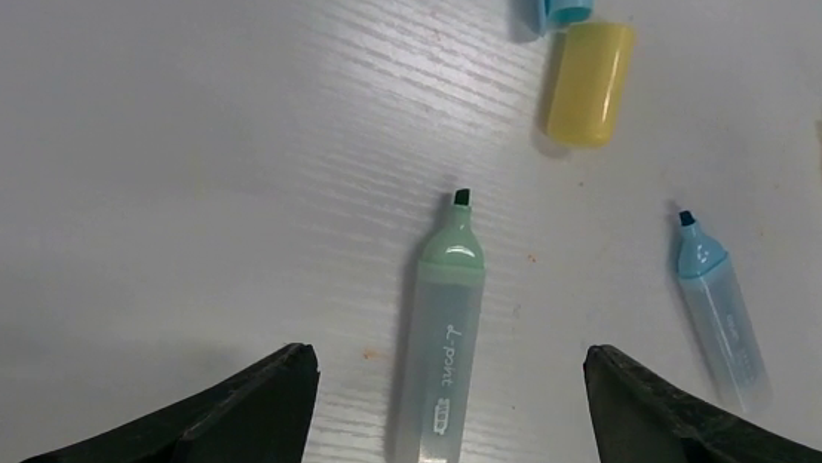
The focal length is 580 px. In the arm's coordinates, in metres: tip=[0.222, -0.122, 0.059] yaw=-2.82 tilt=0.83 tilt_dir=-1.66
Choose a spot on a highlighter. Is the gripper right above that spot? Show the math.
Highlighter: at (448, 287)
Going straight down, the gripper lands at: (393, 319)
Gap right in the image ≈ 0.015 m
Gap up in the image ≈ 0.012 m
Image right, in the arm's axes = (cos(yaw), sin(yaw)) = (cos(-2.82), sin(-2.82)) = (-0.949, -0.316)
Image up, in the arm's axes = (-sin(yaw), cos(yaw)) = (0.316, -0.949)
Move = gap right * image right + gap up * image up = 0.015 * (-0.949, -0.316) + 0.012 * (0.316, -0.949) = (-0.010, -0.016) m
New position = tip + move = (0.222, -0.122) + (-0.010, -0.016) = (0.212, -0.138) m
Length of the move = sqrt((-0.010)^2 + (-0.016)^2) = 0.019 m
Lined up (within 0.02 m)? 0.019 < 0.02, so yes
